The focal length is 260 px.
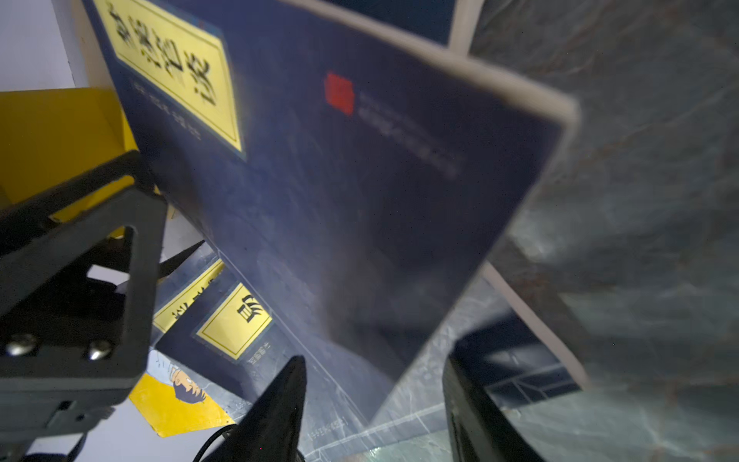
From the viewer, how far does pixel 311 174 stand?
68 mm

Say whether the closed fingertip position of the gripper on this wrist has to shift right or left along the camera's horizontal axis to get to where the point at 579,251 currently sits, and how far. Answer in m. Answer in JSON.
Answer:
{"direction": "right", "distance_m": 0.058}

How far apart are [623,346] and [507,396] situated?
4.6 centimetres

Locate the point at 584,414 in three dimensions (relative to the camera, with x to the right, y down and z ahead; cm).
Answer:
(7.2, 6.2, 8.9)

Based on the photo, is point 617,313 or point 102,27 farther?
point 102,27

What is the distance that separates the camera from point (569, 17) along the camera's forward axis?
56 millimetres

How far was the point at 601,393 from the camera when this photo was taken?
8.2 cm

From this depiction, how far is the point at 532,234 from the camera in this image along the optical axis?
77 mm

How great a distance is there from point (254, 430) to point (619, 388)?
0.339 feet

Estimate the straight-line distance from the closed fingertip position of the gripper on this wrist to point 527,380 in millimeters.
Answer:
57

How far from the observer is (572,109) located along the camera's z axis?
60mm

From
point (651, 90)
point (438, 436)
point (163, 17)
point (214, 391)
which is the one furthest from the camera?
point (214, 391)

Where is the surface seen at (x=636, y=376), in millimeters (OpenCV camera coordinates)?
(75, 41, 74)

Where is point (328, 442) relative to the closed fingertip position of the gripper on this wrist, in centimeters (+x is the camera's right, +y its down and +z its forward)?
(-3.2, 10.2, 9.7)

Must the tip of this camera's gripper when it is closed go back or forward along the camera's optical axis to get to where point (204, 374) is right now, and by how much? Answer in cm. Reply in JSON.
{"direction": "forward", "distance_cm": 7.5}

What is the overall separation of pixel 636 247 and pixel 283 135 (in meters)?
0.091

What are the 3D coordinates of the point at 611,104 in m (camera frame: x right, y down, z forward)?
(0.052, -0.024, 0.057)

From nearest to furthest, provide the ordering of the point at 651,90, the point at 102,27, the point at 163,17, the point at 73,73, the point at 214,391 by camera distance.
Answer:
the point at 651,90
the point at 163,17
the point at 102,27
the point at 214,391
the point at 73,73

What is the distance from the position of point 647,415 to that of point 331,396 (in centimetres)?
13.6

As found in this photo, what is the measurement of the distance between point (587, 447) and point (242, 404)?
195 mm

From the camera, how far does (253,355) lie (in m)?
0.179

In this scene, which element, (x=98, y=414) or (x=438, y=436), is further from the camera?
(x=438, y=436)

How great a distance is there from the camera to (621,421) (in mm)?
81

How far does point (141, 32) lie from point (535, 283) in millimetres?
151

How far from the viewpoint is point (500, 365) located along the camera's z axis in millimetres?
99

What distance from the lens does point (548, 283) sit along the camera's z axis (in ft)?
0.261
